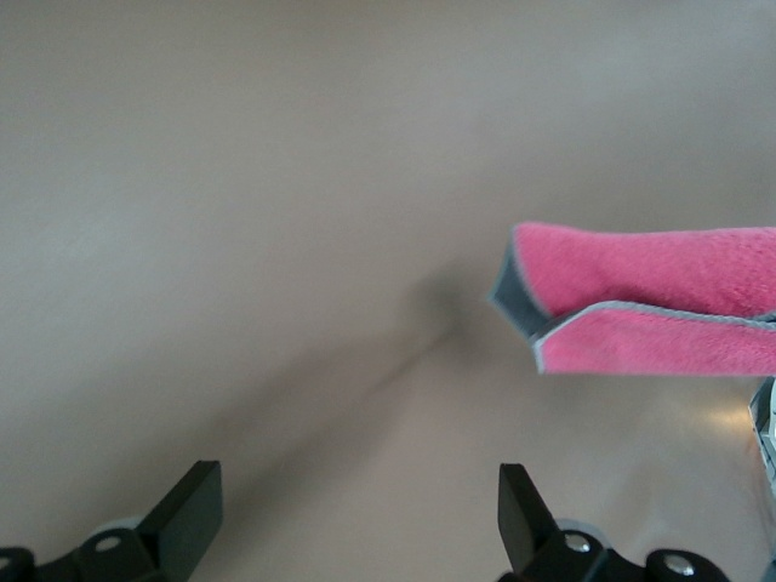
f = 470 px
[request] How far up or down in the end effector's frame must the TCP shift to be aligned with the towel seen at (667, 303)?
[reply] 4.7cm up.
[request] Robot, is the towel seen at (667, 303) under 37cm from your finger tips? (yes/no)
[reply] Yes.
